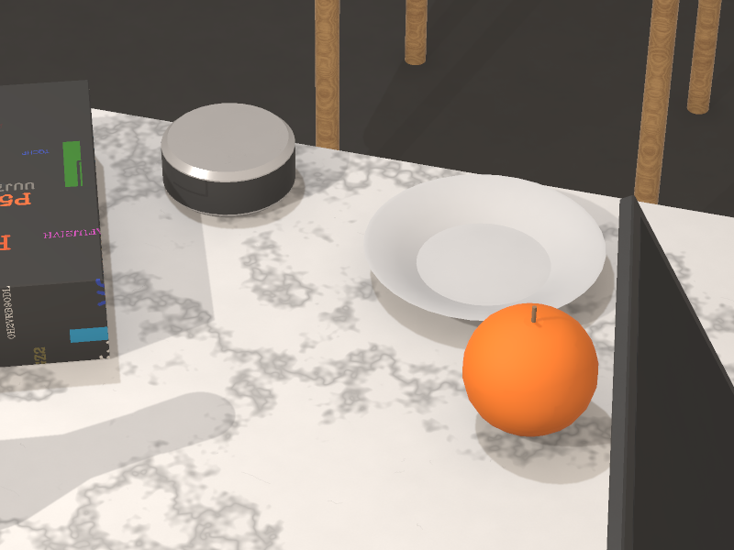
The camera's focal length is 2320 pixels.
nearer the camera, the plate at (483, 246) or the surface at (635, 299) ... the surface at (635, 299)
farther of the surface at (731, 438) and the can at (228, 159) ... the can at (228, 159)
closer to camera (the surface at (303, 213) vs the surface at (672, 318)) ... the surface at (672, 318)
